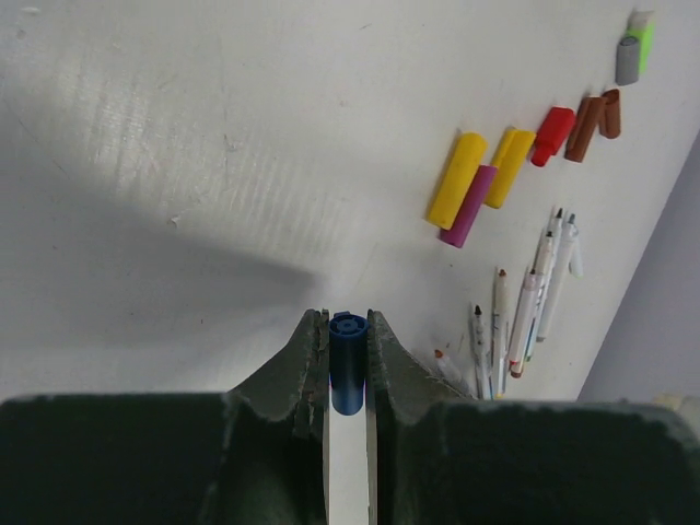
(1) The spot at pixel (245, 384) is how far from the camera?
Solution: 8.3 centimeters
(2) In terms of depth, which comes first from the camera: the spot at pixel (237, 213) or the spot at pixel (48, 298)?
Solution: the spot at pixel (48, 298)
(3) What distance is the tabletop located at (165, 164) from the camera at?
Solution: 10.4 centimeters
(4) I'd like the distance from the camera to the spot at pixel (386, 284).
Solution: 18.9 centimeters
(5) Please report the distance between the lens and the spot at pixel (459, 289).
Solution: 24.0 centimeters
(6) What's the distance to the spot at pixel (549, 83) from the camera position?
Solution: 22.9 centimeters
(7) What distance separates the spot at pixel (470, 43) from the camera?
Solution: 17.0 centimeters
